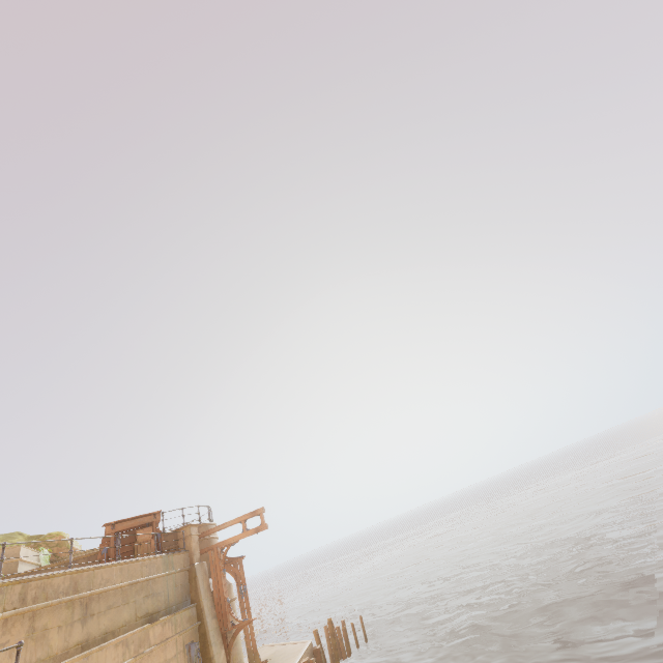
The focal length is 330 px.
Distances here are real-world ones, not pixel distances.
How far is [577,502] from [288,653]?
42004 mm

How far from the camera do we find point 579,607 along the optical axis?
15.9m

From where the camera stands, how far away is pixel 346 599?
4159cm

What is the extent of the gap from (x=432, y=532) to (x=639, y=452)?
47826 mm

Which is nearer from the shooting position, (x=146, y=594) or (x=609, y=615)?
(x=146, y=594)

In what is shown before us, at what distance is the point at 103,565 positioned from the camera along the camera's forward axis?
1111 centimetres

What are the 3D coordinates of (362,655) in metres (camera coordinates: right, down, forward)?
(1.95, 20.68, 21.17)

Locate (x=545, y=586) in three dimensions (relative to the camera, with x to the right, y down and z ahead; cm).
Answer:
(1293, 1543, 2003)

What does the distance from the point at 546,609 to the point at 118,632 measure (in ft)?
64.3

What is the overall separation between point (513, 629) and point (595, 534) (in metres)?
15.6

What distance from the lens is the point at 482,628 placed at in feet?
59.0

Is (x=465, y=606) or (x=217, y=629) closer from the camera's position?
(x=217, y=629)

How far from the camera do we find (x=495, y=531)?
4575 cm

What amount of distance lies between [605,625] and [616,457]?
8805cm

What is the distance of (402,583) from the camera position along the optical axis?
122ft

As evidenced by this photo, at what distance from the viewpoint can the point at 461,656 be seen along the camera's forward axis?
626 inches

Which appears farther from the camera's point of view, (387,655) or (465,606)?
(465,606)

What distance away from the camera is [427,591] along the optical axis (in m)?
30.0

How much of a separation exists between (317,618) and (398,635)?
20247 millimetres

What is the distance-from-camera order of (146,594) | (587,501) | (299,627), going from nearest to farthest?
(146,594) < (299,627) < (587,501)

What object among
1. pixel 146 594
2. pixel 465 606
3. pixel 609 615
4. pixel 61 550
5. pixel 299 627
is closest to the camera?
pixel 146 594

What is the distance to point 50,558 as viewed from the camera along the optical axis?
58.2 feet

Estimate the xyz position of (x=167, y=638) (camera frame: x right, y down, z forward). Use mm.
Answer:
(-6110, 11430, 12336)
